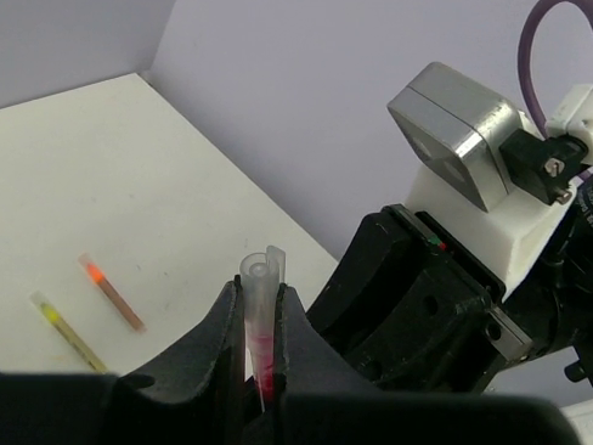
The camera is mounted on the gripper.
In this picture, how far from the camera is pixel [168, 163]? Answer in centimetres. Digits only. 75.4
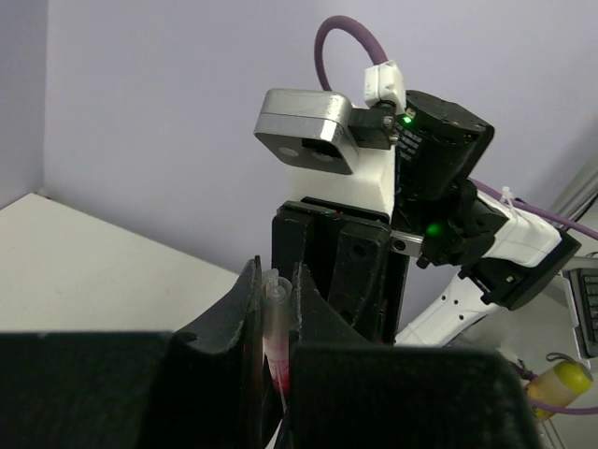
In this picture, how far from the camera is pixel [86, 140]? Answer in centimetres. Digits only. 75.0
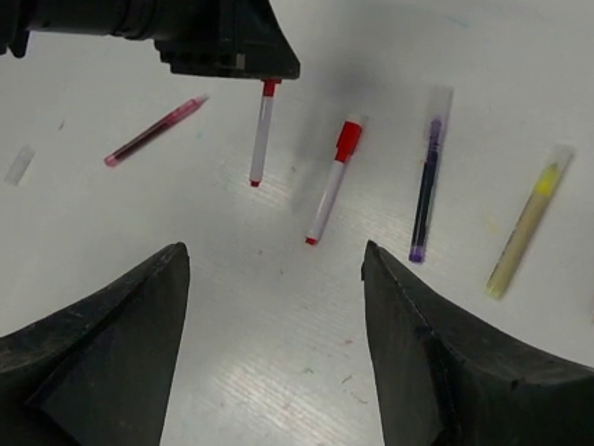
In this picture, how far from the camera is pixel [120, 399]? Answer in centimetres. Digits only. 9.5
